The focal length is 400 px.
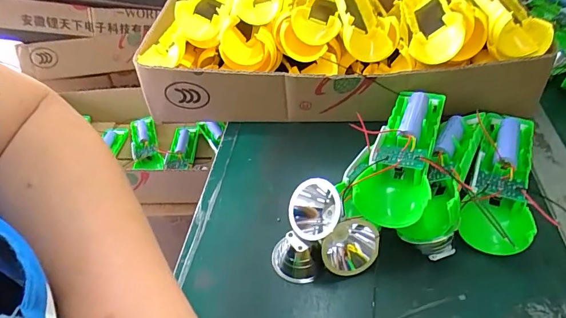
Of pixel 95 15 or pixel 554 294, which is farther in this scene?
pixel 95 15

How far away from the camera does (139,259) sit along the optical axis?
19.6cm

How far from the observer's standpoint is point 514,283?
28.6cm

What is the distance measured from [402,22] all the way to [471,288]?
303 mm

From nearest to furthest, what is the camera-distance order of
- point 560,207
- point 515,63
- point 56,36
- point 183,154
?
1. point 560,207
2. point 515,63
3. point 183,154
4. point 56,36

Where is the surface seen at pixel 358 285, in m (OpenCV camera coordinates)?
(0.055, 0.093, 0.293)

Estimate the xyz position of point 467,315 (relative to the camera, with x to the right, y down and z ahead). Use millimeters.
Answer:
(125, 106, 271)

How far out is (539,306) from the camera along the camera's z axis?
0.273m

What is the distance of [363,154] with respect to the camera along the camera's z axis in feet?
1.117

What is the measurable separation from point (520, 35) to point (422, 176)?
0.700ft

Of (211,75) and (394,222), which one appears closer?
(394,222)

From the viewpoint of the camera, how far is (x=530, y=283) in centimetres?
28.6

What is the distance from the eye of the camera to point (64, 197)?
211 mm

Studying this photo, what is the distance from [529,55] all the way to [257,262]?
313 millimetres

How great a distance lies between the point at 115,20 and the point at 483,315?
751 millimetres

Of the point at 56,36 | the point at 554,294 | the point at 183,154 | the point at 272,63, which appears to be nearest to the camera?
the point at 554,294

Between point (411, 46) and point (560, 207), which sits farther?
point (411, 46)

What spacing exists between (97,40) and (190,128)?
241 mm

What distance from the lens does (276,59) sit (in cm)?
45.0

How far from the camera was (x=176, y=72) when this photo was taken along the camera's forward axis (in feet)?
1.304

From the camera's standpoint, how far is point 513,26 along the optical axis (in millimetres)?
404

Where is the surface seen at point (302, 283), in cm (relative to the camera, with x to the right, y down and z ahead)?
(1.5, 9.3, 29.7)

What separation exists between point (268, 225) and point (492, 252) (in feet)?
0.571
